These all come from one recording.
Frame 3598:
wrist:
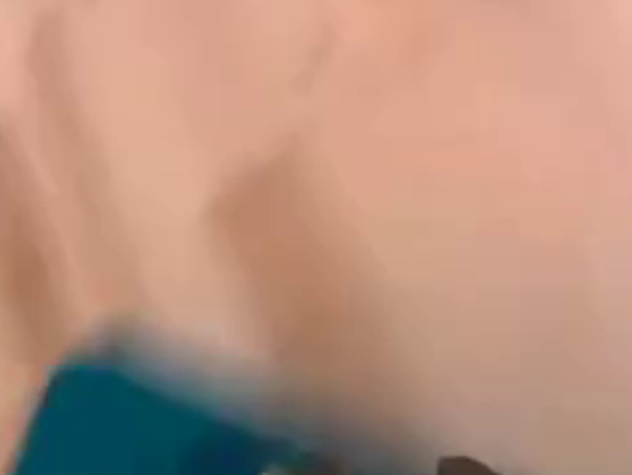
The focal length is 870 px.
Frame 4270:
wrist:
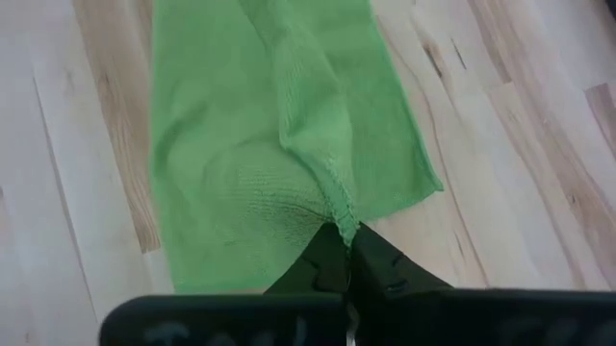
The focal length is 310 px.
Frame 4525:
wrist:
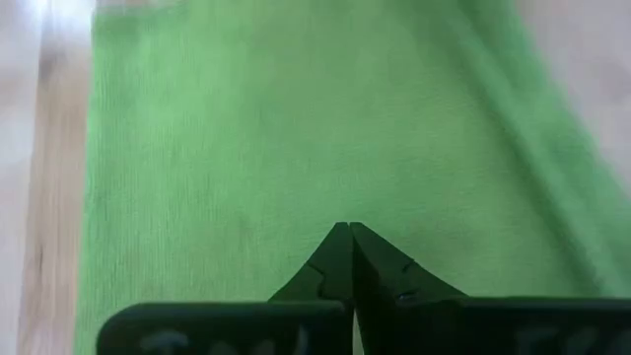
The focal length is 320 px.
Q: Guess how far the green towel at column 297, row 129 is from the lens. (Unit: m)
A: 0.142 meters
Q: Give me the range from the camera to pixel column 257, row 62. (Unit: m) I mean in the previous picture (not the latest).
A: 0.236 meters
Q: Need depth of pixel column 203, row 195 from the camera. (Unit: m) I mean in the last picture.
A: 0.142 meters
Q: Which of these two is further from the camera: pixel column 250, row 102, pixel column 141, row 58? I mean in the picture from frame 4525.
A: pixel column 141, row 58
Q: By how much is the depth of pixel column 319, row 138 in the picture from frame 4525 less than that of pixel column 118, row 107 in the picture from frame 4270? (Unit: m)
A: 0.103 meters
